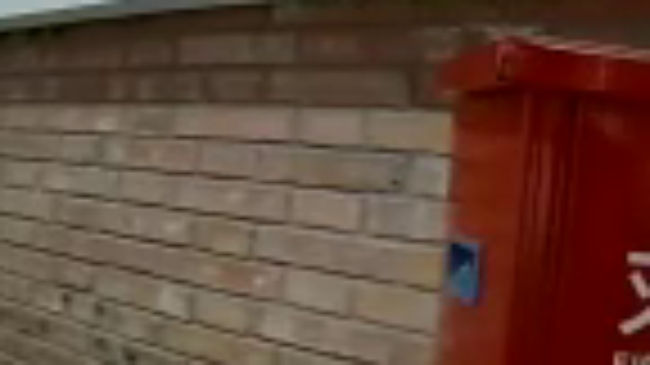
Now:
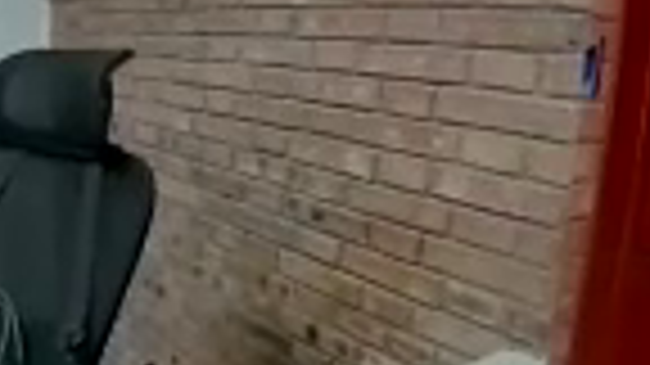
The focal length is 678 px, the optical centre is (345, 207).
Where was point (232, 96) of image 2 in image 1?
[30, 226]
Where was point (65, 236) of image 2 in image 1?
out of view
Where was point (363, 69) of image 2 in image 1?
[175, 204]
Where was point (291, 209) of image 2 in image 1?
[100, 349]
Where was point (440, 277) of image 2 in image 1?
out of view
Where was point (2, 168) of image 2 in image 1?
out of view
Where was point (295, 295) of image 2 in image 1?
out of view
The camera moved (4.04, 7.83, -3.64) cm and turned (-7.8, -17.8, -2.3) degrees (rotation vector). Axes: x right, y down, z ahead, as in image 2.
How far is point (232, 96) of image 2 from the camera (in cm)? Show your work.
Match in image 1: (30, 226)
Lens distortion: too large to triangulate
Depth by eye ≈ 148.0 cm
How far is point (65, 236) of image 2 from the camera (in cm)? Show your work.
Match in image 1: out of view, so can't triangulate
Depth by eye ≈ 95.0 cm
